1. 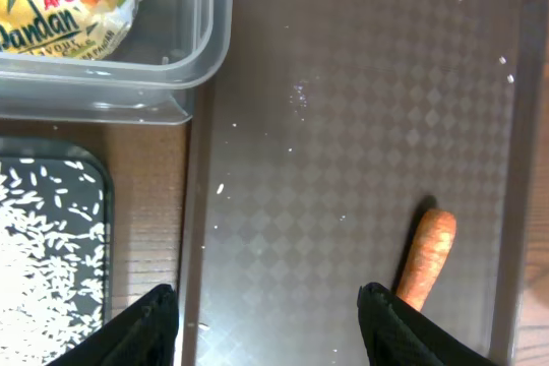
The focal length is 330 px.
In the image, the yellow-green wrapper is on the left.
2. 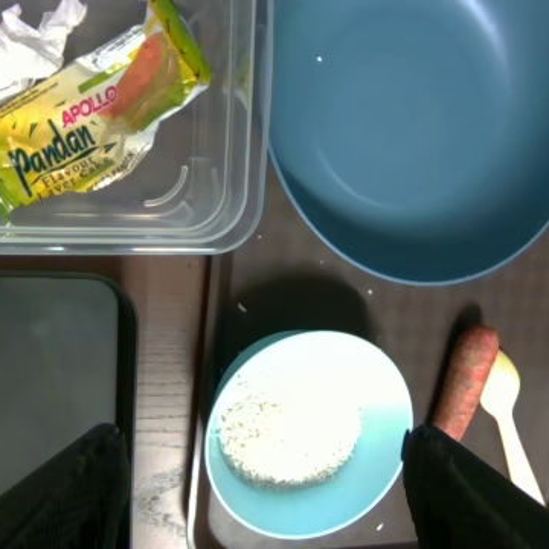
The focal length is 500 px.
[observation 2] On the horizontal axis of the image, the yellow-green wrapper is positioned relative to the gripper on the left.
